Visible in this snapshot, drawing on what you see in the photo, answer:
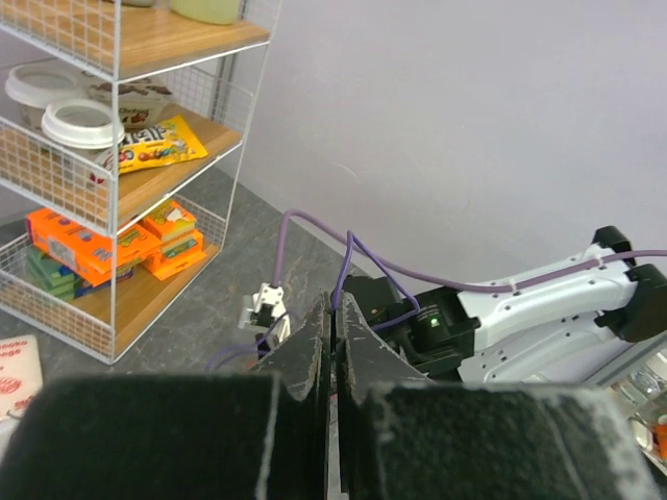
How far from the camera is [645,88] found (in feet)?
1.96

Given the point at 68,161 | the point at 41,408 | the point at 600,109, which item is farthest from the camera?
the point at 600,109

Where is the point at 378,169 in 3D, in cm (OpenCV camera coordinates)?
(8.1, -17.1, 85.5)

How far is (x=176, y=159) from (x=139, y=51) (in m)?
0.18

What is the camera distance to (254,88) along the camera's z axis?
918 mm

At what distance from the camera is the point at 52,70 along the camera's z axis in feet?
1.48

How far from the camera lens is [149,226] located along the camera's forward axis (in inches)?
25.52

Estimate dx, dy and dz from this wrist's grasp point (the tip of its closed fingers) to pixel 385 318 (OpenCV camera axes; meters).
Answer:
(0.045, 0.044, 0.236)

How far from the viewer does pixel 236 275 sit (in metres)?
0.77

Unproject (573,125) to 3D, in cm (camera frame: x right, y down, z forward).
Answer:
(38.1, -20.5, 66.0)

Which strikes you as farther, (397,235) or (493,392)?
(397,235)

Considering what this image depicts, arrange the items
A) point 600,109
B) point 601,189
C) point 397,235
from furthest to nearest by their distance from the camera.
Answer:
point 397,235 → point 601,189 → point 600,109

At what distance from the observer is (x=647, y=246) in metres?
0.68

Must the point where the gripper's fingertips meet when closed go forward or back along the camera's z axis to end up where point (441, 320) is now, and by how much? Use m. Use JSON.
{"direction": "forward", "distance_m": 0.278}

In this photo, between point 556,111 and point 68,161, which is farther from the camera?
point 556,111

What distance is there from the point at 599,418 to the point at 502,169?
2.549 feet

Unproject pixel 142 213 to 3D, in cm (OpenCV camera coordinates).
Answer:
(-22.6, -4.3, 46.5)

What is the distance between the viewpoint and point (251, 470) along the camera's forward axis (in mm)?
30

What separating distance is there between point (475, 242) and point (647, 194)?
28.9cm

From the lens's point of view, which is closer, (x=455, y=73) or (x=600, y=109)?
(x=600, y=109)

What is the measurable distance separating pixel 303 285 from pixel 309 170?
0.28 meters

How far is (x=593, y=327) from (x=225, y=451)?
1.815 feet

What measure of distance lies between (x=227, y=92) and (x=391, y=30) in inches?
16.39

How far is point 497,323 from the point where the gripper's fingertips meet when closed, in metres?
0.32

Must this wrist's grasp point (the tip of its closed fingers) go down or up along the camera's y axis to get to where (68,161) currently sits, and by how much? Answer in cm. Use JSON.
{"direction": "up", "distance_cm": 11.3}

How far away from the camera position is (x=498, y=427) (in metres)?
0.03

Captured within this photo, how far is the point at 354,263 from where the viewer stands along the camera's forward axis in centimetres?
93.4
